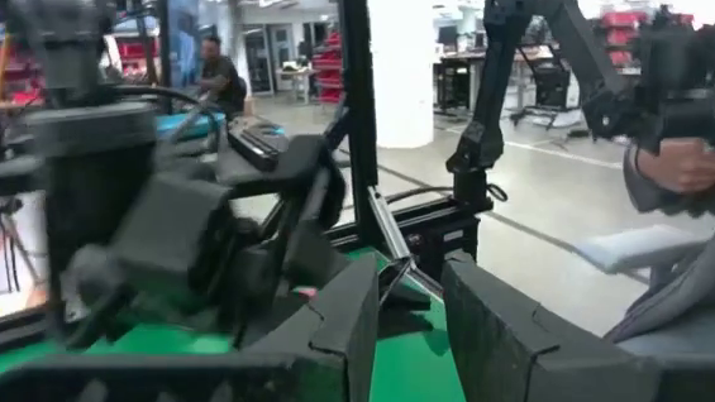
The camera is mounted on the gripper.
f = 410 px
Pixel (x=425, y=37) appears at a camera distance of 145.4 inches.
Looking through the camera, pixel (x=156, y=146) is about 9.4 inches away.
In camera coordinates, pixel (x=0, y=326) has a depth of 22.6 inches.
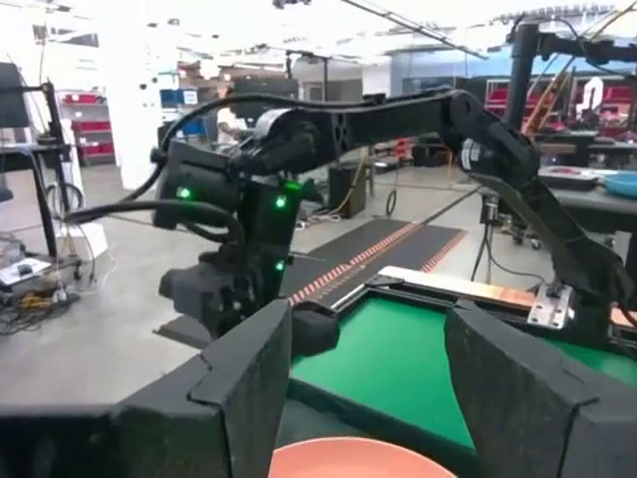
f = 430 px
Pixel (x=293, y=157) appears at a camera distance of 15.3 inches.
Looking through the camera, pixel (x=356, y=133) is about 16.2 inches away.
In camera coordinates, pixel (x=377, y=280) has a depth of 37.2 inches.
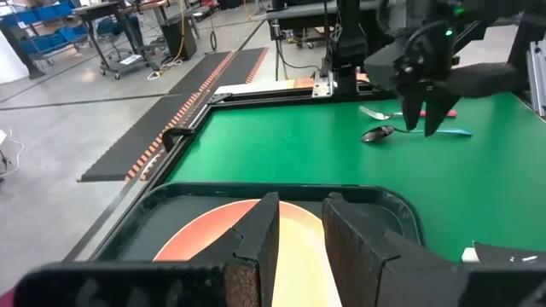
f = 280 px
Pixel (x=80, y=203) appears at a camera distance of 81.6 inches.
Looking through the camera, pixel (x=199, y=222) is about 17.9 inches away.
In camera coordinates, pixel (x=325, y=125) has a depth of 26.7 inches.
